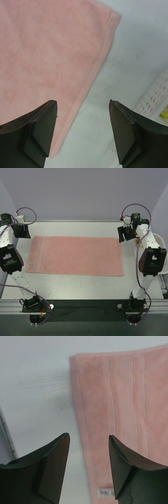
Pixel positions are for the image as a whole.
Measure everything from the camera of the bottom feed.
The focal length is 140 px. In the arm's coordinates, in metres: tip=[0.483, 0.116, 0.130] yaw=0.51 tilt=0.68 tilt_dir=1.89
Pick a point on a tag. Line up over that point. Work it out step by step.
Tag: at (104, 492)
Spot straight below the gripper: (82, 418)
Offset right in the picture ≈ 0.047 m
Offset up in the picture ≈ -0.170 m
Picture right, in the arm's axes = (cos(yaw), sin(yaw)) = (cos(0.51), sin(0.51)) = (0.873, 0.488)
Picture up, in the arm's axes = (-sin(yaw), cos(yaw)) = (-0.488, 0.873)
Move = offset right · picture right + offset up · picture up = 0.047 · (0.873, 0.488) + (-0.170) · (-0.488, 0.873) = (0.124, -0.125) m
New position = tip + move = (0.483, 0.116) + (0.124, -0.125) = (0.607, -0.009) m
Length of the move = √(0.124² + (-0.125)²) = 0.176 m
Lined up to begin with (within 0.02 m)? 0.176 ≥ 0.02, so no
